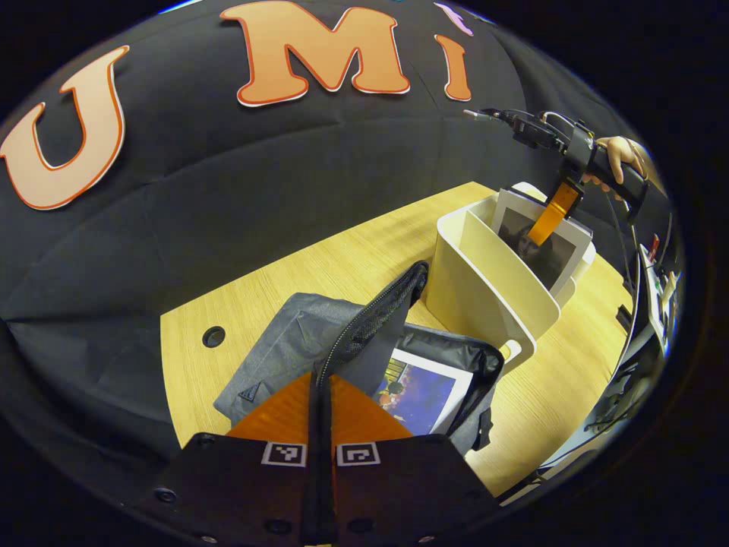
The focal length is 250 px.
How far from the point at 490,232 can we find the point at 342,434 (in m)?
0.366

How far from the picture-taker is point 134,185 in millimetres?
226

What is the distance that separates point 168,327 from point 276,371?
0.348 m

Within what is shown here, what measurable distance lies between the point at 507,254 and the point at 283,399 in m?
0.361

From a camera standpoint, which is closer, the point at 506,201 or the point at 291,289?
the point at 506,201

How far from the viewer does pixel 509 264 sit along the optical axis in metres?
0.329

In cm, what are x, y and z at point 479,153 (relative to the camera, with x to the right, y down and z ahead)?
(44.3, -48.0, 71.0)

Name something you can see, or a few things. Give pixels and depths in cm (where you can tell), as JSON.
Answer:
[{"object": "blue-covered book", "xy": [422, 391], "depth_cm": 31.4}, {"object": "cream bookshelf", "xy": [483, 285], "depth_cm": 28.7}, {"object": "portrait-covered book", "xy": [547, 254]}, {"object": "grey schoolbag", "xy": [293, 346], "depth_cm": 36.6}, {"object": "wooden table", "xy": [316, 273], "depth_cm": 53.1}]

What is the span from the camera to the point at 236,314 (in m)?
0.457

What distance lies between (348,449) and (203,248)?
1.583ft

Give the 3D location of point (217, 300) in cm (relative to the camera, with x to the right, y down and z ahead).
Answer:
(-33.8, 7.1, 48.5)

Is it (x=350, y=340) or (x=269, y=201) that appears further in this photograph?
(x=269, y=201)

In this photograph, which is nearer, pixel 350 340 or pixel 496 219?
pixel 350 340

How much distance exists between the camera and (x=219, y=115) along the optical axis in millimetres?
247

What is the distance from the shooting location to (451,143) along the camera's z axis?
23.76 inches

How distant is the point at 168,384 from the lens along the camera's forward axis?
12.82 inches

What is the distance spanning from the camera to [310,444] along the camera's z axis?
0.066 meters

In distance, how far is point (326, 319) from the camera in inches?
15.86
